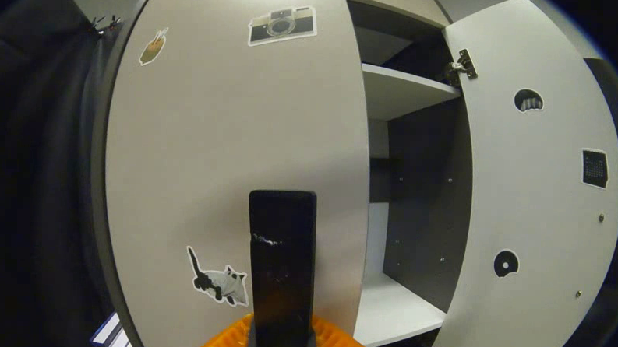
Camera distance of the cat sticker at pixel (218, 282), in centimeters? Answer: 13.0 cm.
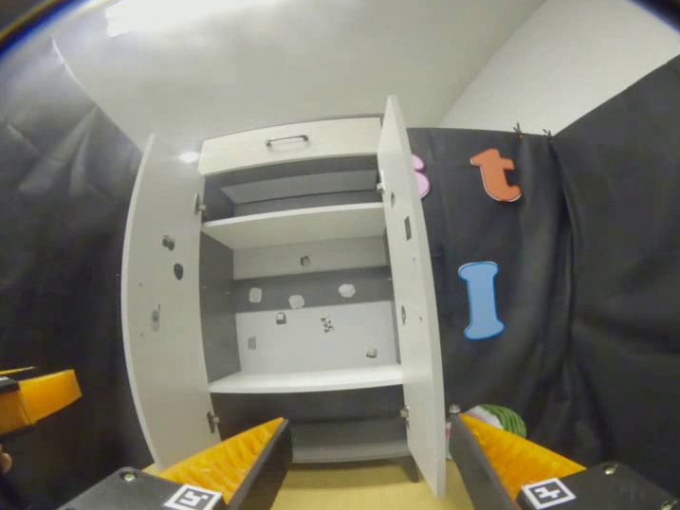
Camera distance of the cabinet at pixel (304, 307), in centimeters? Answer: 98.4 cm.
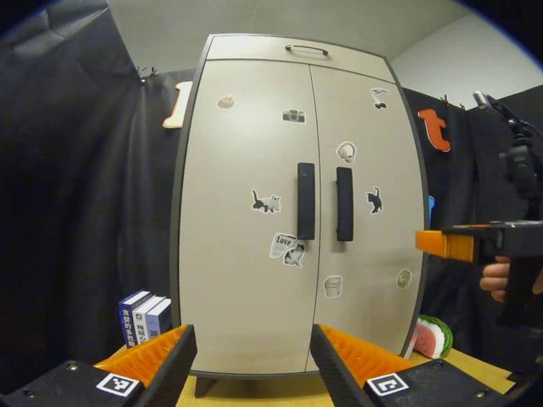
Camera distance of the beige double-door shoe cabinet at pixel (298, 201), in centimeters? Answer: 36.6 cm.
